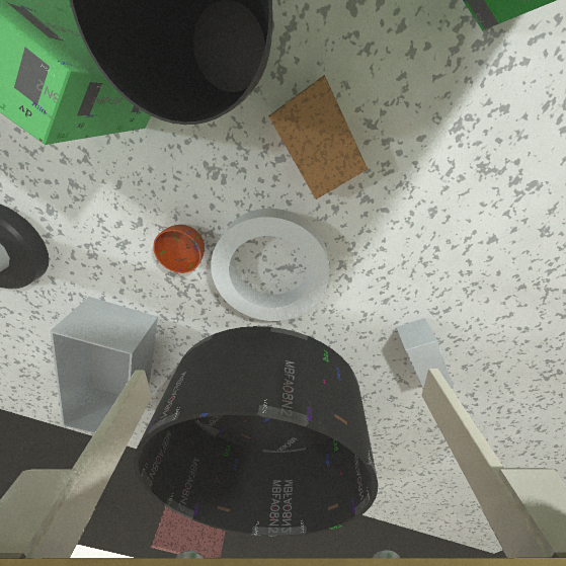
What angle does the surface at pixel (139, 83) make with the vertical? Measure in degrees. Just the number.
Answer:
6
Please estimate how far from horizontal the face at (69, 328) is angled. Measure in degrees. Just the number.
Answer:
90
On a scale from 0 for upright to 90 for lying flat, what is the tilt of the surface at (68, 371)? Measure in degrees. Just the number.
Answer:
0
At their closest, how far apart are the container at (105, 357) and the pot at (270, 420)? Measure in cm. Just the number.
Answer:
3
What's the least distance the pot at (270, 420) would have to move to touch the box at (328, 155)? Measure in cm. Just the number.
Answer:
16
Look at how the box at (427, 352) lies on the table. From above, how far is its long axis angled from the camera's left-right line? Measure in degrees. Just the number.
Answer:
62
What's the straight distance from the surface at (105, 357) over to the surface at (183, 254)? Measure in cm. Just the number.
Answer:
20
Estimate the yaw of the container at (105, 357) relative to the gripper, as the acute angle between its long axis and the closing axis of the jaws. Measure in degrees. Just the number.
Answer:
71
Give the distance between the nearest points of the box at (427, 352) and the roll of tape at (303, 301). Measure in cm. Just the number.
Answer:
10
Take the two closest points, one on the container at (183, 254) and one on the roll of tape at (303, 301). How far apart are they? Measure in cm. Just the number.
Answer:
1
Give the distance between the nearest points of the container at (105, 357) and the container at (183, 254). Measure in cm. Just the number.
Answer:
8
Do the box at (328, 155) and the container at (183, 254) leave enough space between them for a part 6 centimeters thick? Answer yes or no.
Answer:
yes
